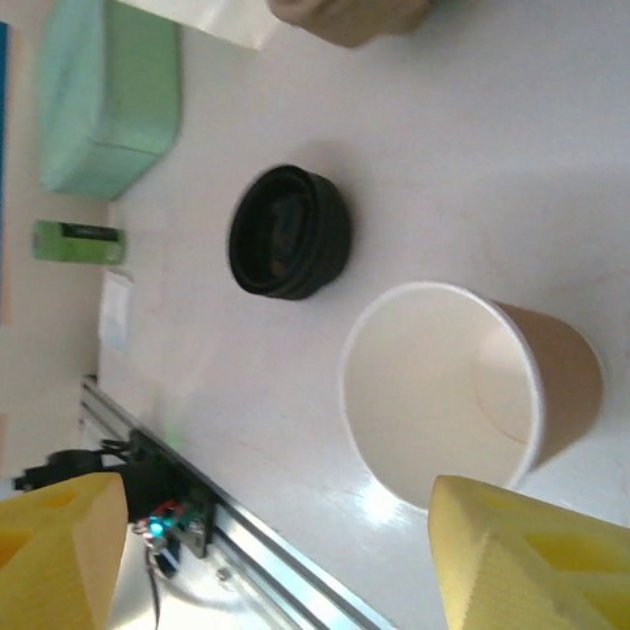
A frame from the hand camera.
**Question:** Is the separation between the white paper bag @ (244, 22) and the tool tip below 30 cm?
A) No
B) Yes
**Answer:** A)

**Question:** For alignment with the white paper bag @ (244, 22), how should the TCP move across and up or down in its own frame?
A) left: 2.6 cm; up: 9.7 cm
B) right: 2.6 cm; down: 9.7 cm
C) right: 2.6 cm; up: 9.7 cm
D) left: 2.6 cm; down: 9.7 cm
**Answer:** A)

